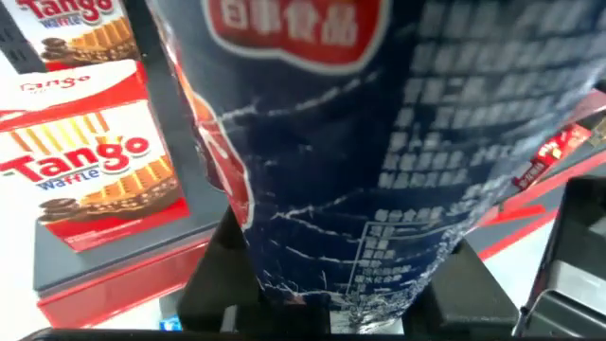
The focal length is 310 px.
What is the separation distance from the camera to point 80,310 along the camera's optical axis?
0.245 meters

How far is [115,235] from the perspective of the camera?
0.856 ft

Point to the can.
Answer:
(380, 170)

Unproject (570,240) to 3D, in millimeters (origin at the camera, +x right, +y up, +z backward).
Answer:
(351, -86, -400)

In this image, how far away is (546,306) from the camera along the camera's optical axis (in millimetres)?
368

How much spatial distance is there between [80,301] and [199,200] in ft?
0.400

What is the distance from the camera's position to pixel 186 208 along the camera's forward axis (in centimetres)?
28.0

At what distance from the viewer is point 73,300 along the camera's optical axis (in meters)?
0.243

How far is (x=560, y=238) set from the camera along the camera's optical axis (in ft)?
1.323

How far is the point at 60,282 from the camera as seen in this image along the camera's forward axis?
0.241 m

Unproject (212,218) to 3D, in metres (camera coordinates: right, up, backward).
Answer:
(-0.084, -0.041, -0.291)

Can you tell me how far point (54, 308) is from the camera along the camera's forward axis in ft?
0.780
